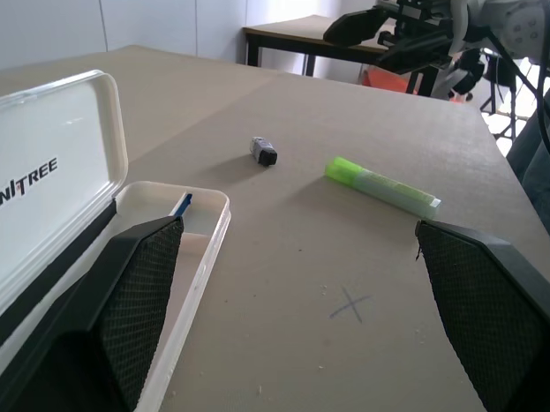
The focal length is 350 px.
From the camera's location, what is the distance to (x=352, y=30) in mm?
352

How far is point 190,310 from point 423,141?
0.42m

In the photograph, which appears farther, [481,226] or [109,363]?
[481,226]

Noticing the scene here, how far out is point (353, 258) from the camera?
246 mm

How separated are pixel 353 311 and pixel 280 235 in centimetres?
8.0

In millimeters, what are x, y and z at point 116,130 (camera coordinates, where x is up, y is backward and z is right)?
(55, -249, -115)

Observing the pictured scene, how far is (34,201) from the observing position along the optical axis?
0.19 meters

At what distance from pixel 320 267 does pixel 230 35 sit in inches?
42.85

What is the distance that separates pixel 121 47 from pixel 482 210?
2.657 feet

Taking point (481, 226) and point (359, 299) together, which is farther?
point (481, 226)

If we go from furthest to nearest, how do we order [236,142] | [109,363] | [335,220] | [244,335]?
1. [236,142]
2. [335,220]
3. [244,335]
4. [109,363]

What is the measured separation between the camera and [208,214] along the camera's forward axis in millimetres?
261

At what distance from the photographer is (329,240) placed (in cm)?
26.1

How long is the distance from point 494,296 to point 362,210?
9.38 inches

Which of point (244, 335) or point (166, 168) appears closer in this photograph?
point (244, 335)

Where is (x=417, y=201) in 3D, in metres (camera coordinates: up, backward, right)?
(0.004, -0.301, 0.124)

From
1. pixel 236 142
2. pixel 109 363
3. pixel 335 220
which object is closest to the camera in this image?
pixel 109 363

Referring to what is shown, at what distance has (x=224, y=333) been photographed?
183 millimetres

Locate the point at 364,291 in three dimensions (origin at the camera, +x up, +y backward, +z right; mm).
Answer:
(-55, -220, 57)

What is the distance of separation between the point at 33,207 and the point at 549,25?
43.2 cm

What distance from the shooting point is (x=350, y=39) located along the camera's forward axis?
1.178ft

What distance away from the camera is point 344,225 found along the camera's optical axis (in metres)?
0.28

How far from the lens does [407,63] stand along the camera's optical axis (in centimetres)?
32.2
